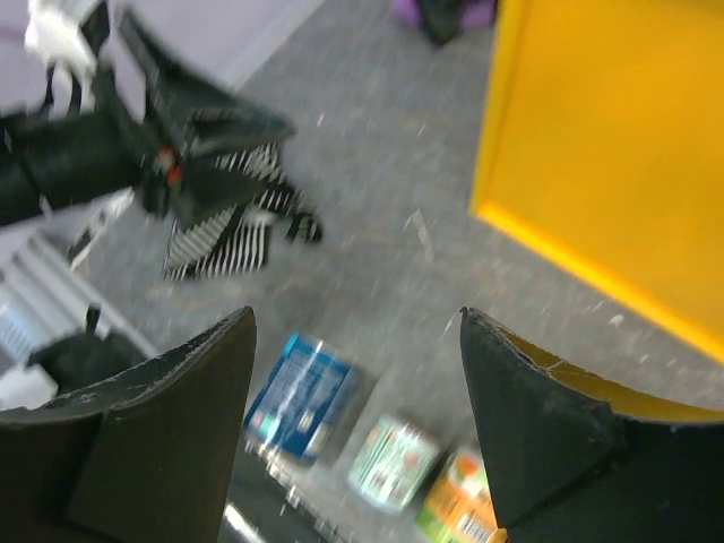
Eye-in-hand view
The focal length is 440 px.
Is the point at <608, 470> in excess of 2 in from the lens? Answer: yes
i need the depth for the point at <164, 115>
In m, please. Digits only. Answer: 0.256
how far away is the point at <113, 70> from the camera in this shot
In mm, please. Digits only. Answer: 279
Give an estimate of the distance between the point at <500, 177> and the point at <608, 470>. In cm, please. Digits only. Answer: 41.9
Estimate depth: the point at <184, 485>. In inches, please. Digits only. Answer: 3.6
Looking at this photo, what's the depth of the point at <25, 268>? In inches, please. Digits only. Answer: 24.2
